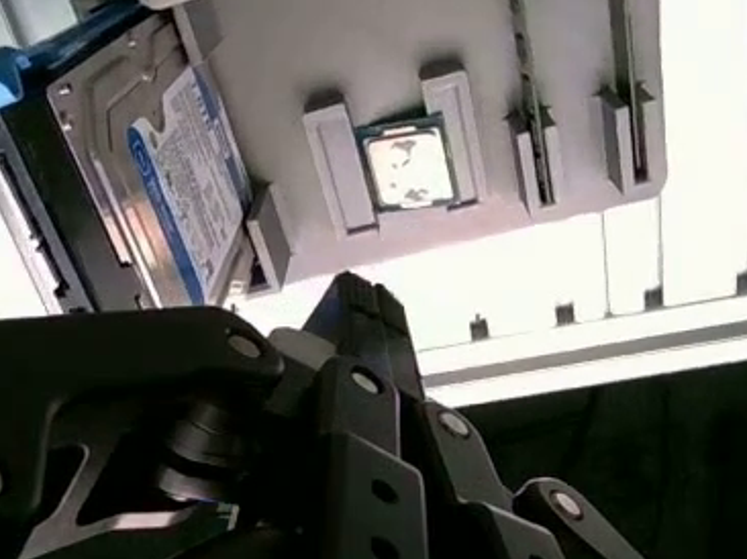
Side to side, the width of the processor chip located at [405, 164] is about 3.4 centimeters.
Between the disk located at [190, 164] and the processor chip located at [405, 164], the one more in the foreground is the disk.
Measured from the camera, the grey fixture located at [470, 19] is 30.2 centimeters away.
